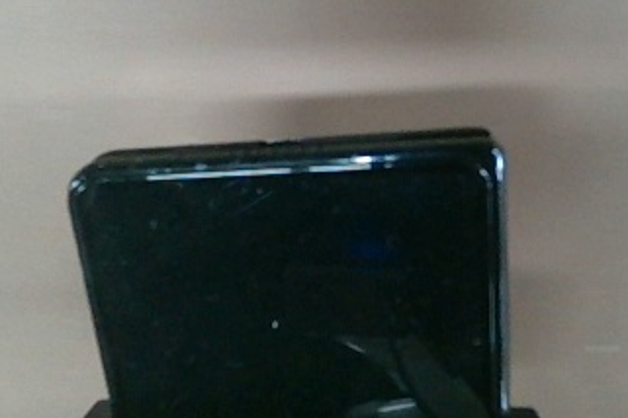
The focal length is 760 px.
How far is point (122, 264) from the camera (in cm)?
13.0
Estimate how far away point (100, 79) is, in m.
0.203
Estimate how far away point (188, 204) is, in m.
0.125
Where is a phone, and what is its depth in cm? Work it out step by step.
Position in the image: (296, 293)
Endpoints: (109, 382), (506, 376)
Size in pixels = sqrt((506 - 109)**2 + (382 - 376)**2) = 397 px
True size ~ 7.2 cm
Distance from the camera = focal length * true size / size in pixels = 760 * 7.2 / 397 = 13.8 cm
